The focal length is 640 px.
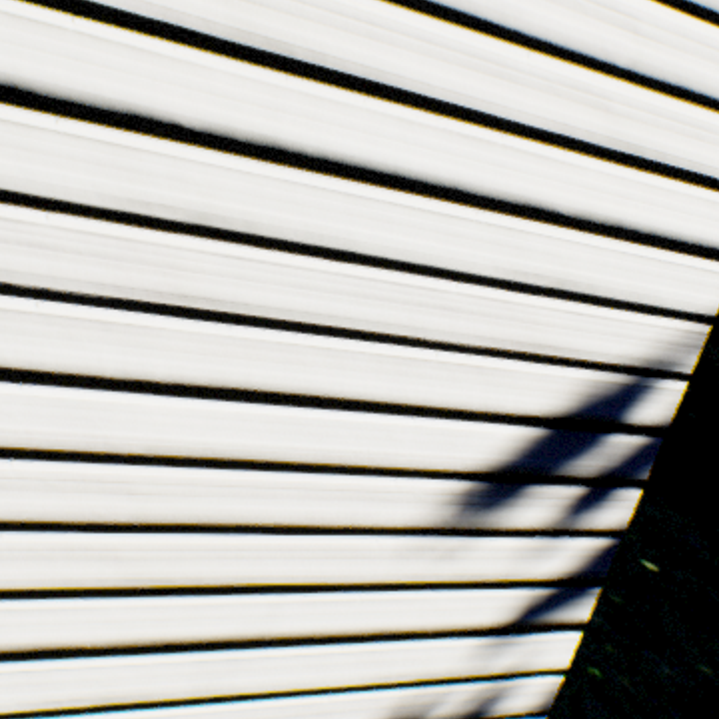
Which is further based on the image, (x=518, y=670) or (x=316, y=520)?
(x=518, y=670)

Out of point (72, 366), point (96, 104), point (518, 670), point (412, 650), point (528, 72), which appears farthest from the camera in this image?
point (518, 670)

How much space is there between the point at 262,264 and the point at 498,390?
2.24ft

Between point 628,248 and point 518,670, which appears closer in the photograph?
point 628,248

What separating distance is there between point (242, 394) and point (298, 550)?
0.45 metres

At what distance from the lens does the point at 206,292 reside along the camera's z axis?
1234 millimetres

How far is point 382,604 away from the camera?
1.76 meters

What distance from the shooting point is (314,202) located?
1.24m

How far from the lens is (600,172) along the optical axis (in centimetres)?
145

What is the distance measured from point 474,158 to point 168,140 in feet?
2.06

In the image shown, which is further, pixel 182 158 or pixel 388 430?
pixel 388 430

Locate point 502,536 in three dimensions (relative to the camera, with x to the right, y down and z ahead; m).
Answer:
(0.37, 0.46, 1.82)

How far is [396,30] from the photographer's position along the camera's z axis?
1150 mm

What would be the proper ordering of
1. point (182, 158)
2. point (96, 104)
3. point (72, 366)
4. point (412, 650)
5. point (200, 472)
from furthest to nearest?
point (412, 650)
point (200, 472)
point (72, 366)
point (182, 158)
point (96, 104)

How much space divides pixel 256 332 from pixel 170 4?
0.63 m

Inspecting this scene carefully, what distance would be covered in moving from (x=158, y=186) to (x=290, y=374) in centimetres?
48

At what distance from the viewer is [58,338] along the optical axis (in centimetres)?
117

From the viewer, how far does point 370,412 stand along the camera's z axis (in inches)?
58.8

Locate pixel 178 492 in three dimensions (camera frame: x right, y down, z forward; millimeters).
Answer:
(-395, 280, 1400)

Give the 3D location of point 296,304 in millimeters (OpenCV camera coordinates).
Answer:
(-134, -119, 1314)

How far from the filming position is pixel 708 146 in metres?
1.52

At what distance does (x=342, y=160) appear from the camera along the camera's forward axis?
4.00 ft

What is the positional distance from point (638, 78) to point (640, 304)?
0.55 meters
